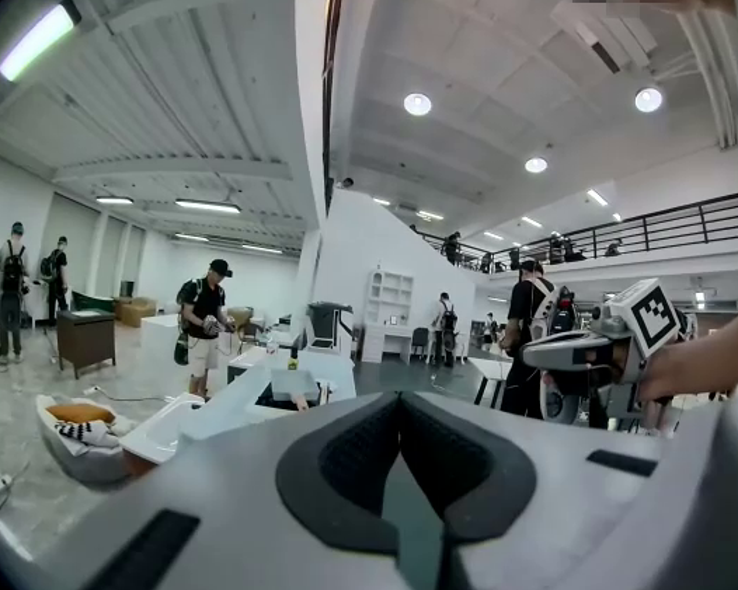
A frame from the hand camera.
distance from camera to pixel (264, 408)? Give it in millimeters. 639
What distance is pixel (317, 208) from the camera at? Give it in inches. 115.8
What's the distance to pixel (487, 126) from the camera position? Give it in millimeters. 4065
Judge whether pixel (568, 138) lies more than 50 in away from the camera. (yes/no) Yes.
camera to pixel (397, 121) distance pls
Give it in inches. 185.4
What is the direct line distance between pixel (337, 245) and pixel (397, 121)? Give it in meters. 3.898
